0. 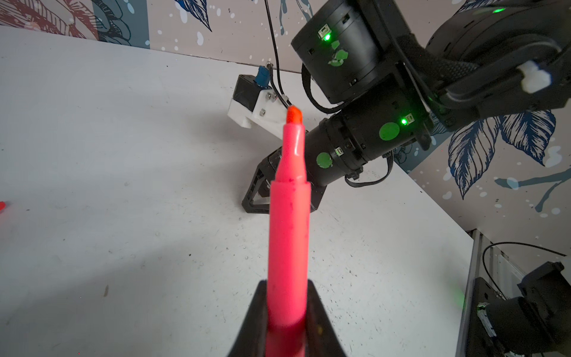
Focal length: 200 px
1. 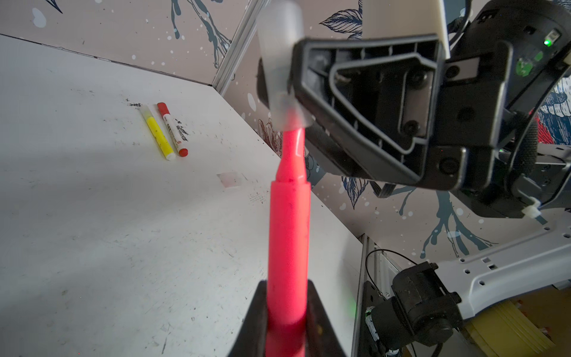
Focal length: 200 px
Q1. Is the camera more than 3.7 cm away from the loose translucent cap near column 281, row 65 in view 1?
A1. yes

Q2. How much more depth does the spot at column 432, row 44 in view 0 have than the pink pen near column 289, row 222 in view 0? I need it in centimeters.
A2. 10.3

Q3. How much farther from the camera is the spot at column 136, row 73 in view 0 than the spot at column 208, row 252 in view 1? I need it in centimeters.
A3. 7.8

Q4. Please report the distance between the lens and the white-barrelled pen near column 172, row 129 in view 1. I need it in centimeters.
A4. 38.9

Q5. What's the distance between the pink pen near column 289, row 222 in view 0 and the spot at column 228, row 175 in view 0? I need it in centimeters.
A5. 25.0

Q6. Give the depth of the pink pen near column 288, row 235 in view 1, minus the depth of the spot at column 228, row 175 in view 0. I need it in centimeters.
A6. -23.5

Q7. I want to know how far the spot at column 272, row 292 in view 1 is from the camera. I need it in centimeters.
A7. 6.8

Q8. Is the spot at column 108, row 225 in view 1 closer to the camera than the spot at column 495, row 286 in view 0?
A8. yes

